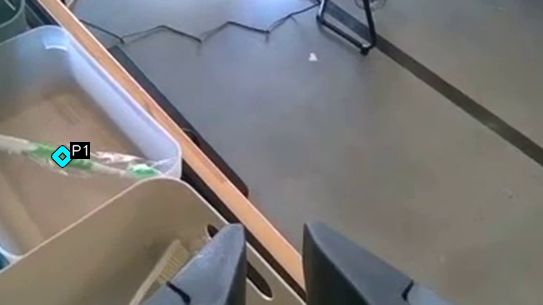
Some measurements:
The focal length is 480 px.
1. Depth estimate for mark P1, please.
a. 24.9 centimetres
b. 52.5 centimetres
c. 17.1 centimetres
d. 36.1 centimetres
d. 36.1 centimetres
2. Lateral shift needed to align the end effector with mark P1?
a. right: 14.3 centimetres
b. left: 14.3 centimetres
b. left: 14.3 centimetres
